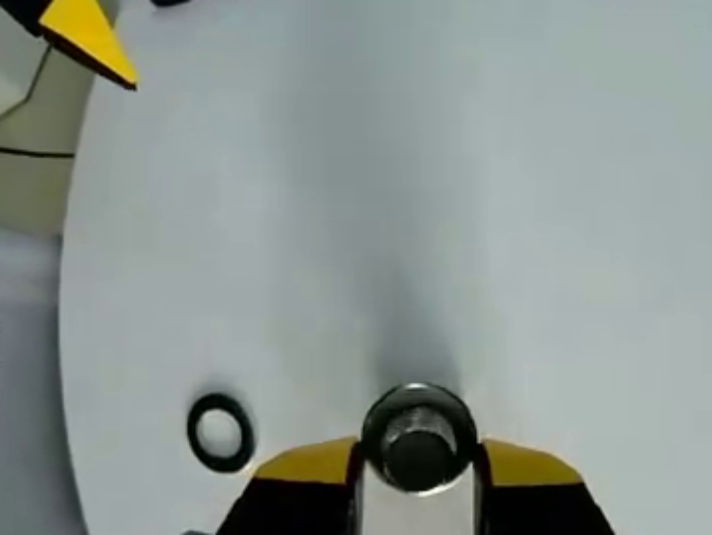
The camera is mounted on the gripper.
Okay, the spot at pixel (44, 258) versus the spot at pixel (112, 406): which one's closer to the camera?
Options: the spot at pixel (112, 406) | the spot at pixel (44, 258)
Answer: the spot at pixel (112, 406)
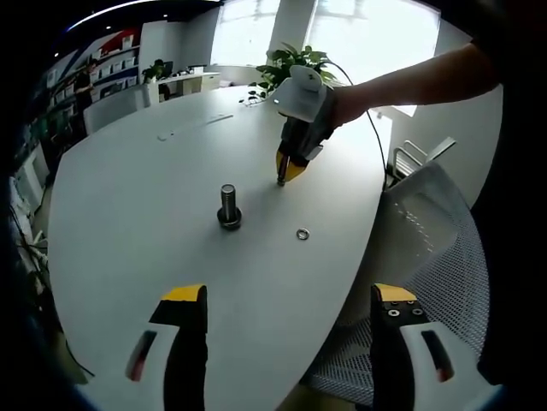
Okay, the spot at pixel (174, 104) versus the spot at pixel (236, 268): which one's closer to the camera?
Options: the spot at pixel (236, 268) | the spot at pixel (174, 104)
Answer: the spot at pixel (236, 268)
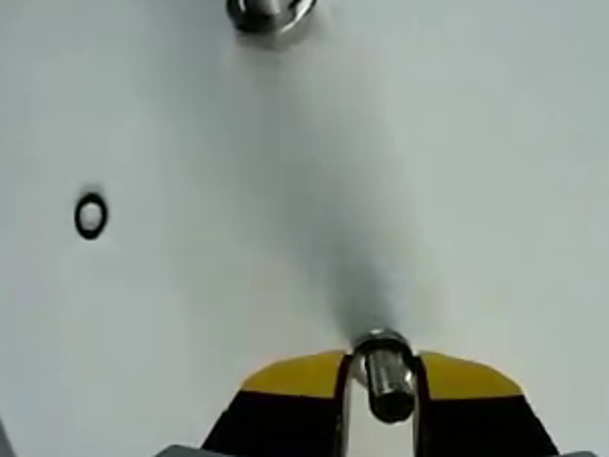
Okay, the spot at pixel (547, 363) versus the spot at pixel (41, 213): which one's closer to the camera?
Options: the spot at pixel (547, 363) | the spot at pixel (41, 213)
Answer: the spot at pixel (547, 363)
